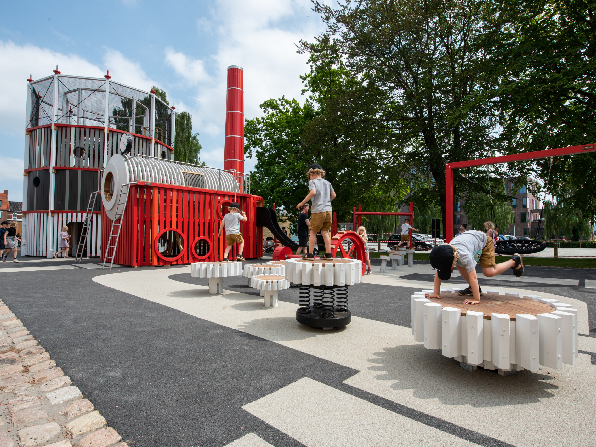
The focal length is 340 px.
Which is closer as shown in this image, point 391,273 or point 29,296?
point 29,296

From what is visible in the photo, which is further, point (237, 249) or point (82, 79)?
point (82, 79)

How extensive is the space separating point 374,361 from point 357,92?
17.5 m

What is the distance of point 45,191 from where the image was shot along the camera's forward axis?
18.9 m

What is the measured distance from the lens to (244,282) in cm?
969

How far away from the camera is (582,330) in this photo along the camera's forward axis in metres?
4.69

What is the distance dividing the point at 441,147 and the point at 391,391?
16.6 m

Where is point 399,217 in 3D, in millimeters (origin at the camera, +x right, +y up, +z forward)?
(14764, 870, 49561)

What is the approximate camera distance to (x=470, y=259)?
379cm

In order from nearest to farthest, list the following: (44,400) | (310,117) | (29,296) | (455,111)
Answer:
(44,400), (29,296), (455,111), (310,117)

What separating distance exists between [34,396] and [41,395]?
0.05 m

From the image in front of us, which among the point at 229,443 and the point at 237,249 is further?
the point at 237,249

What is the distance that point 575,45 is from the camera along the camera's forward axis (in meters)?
14.3

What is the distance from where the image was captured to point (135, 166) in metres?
14.0

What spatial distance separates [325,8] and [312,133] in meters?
6.84

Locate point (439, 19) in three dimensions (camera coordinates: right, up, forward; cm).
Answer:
(711, 1021, 1710)

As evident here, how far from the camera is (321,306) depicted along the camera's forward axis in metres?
5.12

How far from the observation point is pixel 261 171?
27.3 meters

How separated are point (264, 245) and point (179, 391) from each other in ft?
80.5

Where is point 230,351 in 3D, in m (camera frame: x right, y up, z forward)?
(-0.75, -1.44, 3.89)

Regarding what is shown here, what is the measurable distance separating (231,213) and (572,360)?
26.1 feet

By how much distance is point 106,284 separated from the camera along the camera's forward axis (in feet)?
28.9

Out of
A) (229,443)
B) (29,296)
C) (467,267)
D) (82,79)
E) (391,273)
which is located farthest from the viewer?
(82,79)
